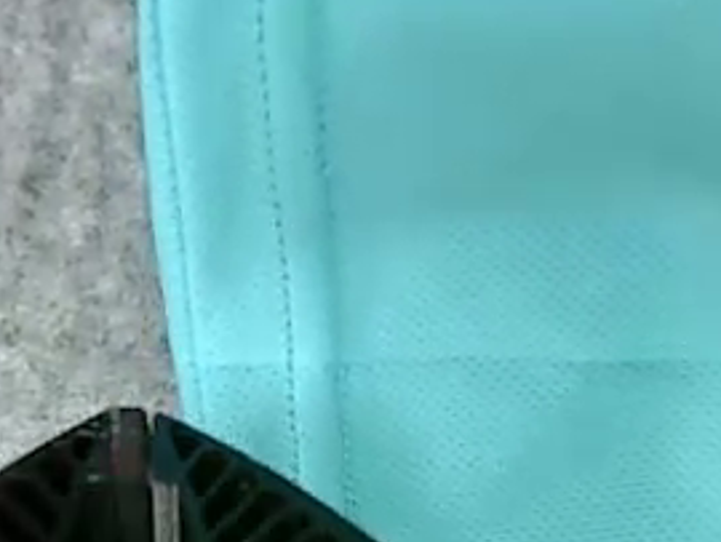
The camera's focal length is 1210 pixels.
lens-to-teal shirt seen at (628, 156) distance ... 165 mm
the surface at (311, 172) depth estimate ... 160 mm
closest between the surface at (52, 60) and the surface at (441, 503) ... The surface at (52, 60)
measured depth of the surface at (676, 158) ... 166 mm
